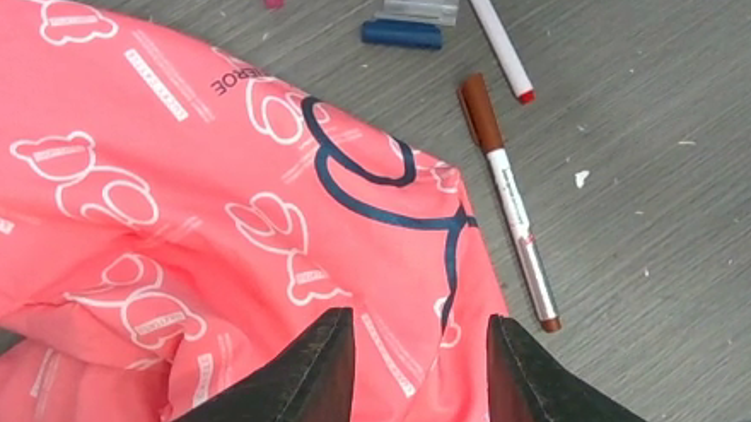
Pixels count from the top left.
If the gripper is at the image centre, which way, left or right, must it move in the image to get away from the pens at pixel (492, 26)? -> Left
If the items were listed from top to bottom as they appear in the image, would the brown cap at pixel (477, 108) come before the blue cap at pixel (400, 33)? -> No
